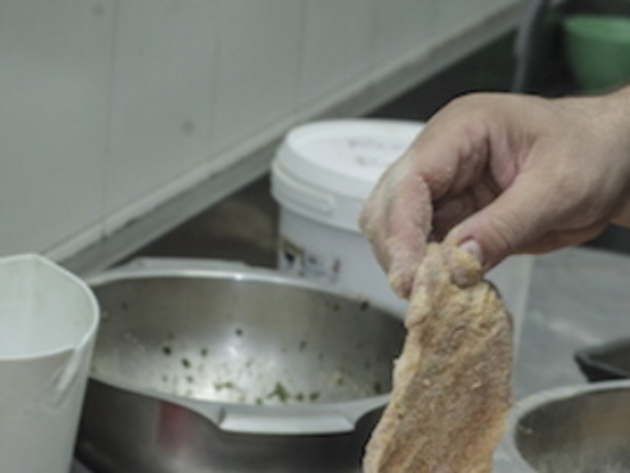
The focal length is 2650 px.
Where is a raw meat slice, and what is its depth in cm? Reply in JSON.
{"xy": [446, 392], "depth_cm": 159.0}
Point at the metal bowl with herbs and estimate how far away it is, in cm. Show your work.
Pixel: (231, 387)
Edge pixels: (91, 380), (387, 394)
Size in the image = √((387 - 91)² + (394 - 380)²) = 296 px
Physical size ≈ 21.5 cm
Depth = focal length · physical size / size in the image = 2650 · 21.5 / 296 = 192.5 cm
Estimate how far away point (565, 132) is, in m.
1.700
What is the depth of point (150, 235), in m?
2.126
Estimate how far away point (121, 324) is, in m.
1.916
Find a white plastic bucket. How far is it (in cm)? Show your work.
Pixel: (336, 204)
Edge pixels: (277, 150), (518, 325)
Size in the image = √((518 - 277)² + (325 - 150)²) = 298 px
Physical size ≈ 23.1 cm
Depth = focal length · physical size / size in the image = 2650 · 23.1 / 298 = 205.4 cm
